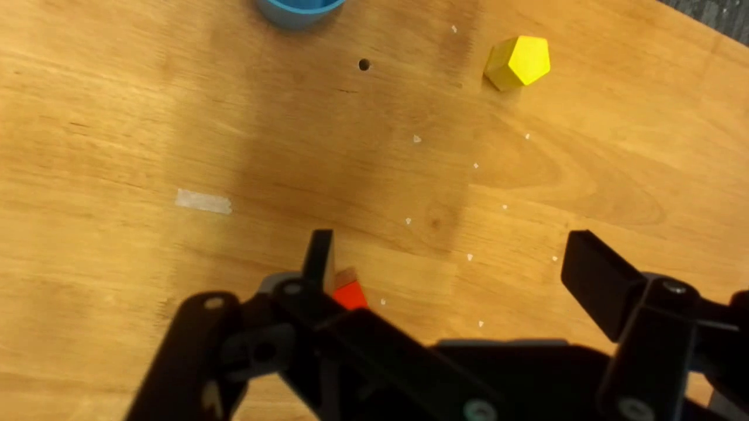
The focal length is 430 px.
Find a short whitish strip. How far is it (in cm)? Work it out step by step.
Position in the image: (203, 202)
Edge pixels: (177, 197), (231, 207)
Apparent size = √((231 − 177)² + (207 − 197)²) = 55 px
Real size ≈ 4.2 cm
Depth = focal length × real size ÷ apparent size = 430 × 4.2 ÷ 55 = 32.8 cm
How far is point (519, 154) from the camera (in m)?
0.408
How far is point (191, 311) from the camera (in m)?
0.102
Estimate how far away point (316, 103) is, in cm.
35.7
